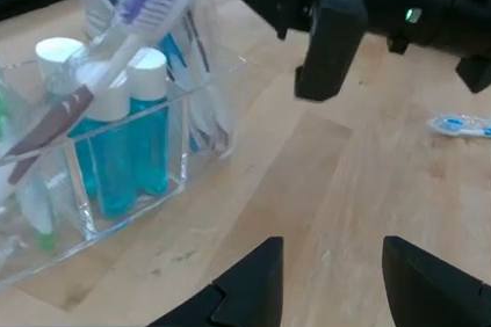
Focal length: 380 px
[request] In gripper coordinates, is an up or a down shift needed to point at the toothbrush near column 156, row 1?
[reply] up
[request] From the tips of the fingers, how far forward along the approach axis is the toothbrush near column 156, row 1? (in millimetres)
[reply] about 37 mm
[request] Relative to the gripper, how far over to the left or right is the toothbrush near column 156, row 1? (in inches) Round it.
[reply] left 2 in
